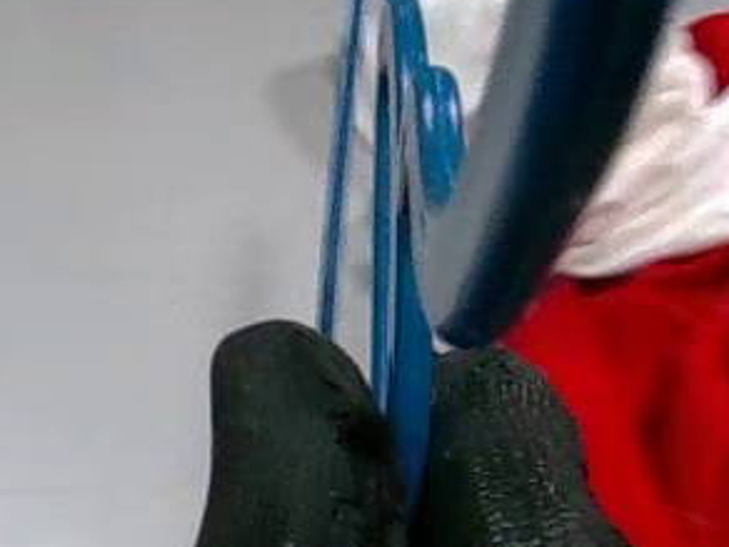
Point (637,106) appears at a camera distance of 2.0 in.
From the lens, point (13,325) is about 14.5 in away.
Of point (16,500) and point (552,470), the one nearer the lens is point (552,470).
